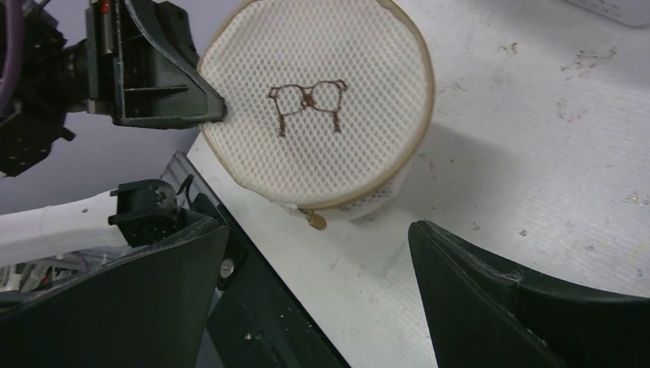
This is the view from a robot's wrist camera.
Estimate how far from the lens pixel (505, 73) is.
1. 324 millimeters
2. 483 millimeters
1
Q: distance between pixel (191, 120) and pixel (193, 237)?
1. 244 millimeters
2. 142 millimeters
2
What's the spatial distance between pixel (554, 55) and pixel (511, 298)?
1. 321 millimeters
2. 156 millimeters
3. 1353 millimeters
4. 659 millimeters
1
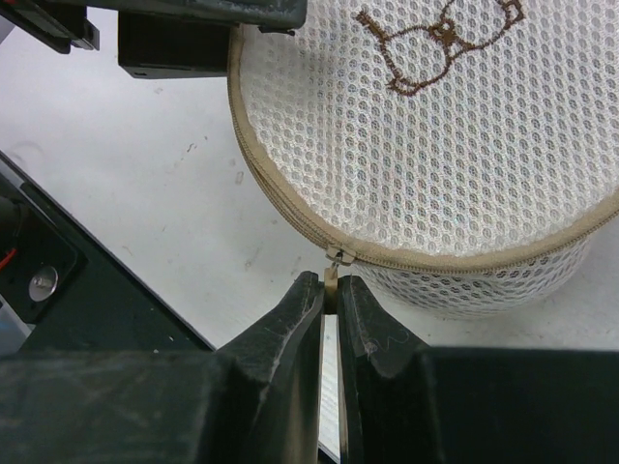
Estimate how far from the lens pixel (568, 188) is.
1. 44 millimeters
2. 76 millimeters
3. 131 millimeters
3
Q: distance between pixel (550, 332) and pixel (478, 35)?
1. 96 millimeters
2. 161 millimeters
2
What's the spatial distance between pixel (610, 259) and pixel (418, 269)?
1. 43 millimeters
2. 81 millimeters
3. 154 millimeters
3
